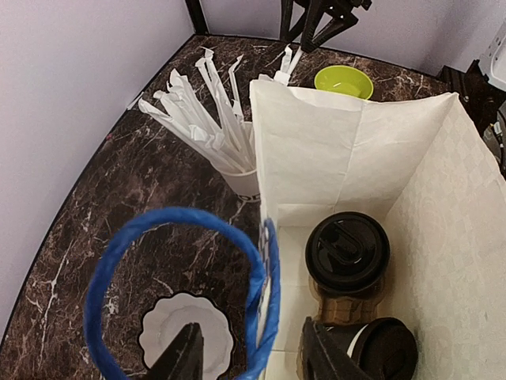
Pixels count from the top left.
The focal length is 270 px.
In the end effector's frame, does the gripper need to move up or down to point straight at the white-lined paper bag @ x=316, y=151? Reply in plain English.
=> In the gripper's own frame, pointing straight at the white-lined paper bag @ x=316, y=151 requires the gripper to move up.
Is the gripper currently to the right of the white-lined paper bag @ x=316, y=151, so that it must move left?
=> No
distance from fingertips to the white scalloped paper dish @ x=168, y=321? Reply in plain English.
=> I'd put it at 12.3 inches.
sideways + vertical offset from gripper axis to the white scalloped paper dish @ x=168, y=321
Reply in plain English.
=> Move 4.6 inches to the left and 8.9 inches down.
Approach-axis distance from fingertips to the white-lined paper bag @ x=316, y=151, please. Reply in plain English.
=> 5.7 inches ahead.
